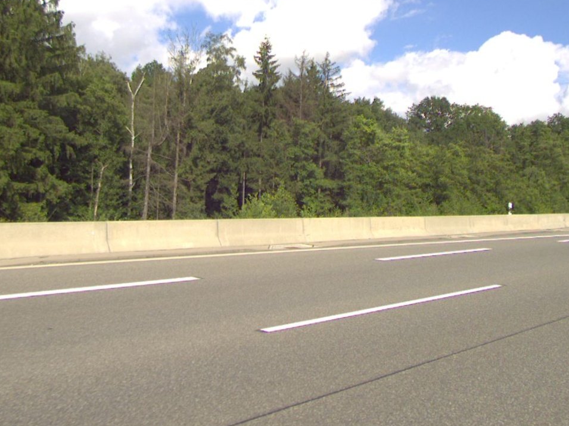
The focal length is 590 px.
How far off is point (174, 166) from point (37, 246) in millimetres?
36327

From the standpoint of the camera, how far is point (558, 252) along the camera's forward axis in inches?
696

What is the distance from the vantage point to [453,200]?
6959 centimetres

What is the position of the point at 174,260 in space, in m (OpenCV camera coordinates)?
(-2.55, 1.07, 13.52)

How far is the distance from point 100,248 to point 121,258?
80cm

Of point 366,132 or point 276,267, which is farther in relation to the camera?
point 366,132

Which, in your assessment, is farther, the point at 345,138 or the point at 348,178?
the point at 345,138

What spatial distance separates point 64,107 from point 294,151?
22.6 metres

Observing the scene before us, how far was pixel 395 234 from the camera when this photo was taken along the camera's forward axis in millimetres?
22511

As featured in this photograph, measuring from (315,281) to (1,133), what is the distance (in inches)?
1234

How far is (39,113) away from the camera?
41.0 metres

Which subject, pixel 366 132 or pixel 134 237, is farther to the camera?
pixel 366 132

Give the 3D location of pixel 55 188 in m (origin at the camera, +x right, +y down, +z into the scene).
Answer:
(-15.54, -1.62, 38.66)

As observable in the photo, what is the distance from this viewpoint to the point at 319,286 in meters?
10.1

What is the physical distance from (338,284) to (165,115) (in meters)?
36.5

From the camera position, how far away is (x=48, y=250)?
43.5ft

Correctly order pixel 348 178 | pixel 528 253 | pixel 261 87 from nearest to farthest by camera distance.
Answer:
pixel 528 253 → pixel 348 178 → pixel 261 87

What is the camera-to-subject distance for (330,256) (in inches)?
614

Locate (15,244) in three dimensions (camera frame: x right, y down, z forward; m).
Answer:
(-6.07, 0.70, 12.80)

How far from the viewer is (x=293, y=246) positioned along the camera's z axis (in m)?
18.3

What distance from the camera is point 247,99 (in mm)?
64738

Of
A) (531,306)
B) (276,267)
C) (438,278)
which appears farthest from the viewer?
(276,267)

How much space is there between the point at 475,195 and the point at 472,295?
6670cm
